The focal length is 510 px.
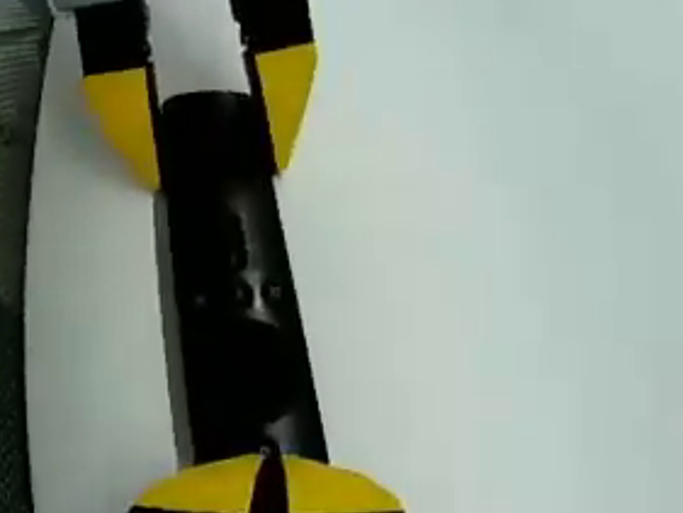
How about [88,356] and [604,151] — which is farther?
[604,151]

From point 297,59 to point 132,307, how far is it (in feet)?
0.334

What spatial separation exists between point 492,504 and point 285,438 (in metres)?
0.073

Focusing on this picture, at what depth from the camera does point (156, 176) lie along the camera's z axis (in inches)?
6.96

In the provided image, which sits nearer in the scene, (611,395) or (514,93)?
(611,395)

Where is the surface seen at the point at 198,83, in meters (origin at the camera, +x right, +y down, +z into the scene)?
(-0.061, -0.074, 0.204)

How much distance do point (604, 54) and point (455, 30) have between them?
3.92 inches

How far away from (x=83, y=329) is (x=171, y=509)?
93mm

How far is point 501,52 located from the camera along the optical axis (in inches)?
9.57

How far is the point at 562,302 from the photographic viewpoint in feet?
0.611

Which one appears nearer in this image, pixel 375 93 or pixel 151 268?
pixel 151 268

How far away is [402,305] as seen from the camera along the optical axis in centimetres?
17.7

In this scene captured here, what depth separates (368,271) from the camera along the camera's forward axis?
0.591ft

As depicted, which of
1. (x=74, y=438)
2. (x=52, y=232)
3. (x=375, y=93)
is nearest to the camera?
(x=74, y=438)

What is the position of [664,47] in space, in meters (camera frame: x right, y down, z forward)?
(0.229, -0.133, 0.280)

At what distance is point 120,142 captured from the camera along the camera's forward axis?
0.550ft

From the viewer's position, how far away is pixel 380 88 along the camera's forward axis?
0.218m

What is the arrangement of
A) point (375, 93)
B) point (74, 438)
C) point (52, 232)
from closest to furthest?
point (74, 438) < point (52, 232) < point (375, 93)

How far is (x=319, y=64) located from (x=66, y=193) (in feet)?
0.405

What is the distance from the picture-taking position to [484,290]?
0.184m

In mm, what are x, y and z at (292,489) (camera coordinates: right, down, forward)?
(-8, 47, 96)

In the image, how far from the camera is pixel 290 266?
176mm

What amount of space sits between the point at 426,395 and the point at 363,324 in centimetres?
3.2
